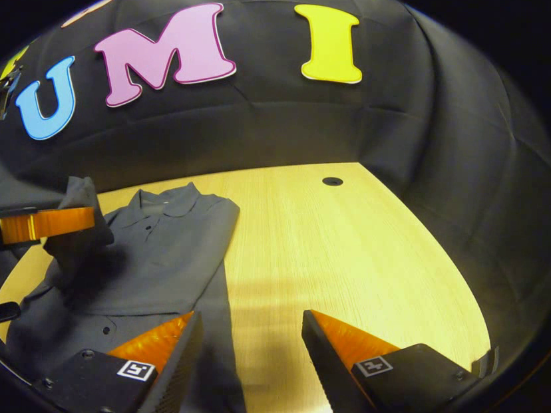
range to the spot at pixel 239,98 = 48.0 centimetres
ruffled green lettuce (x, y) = no ruffled green lettuce visible
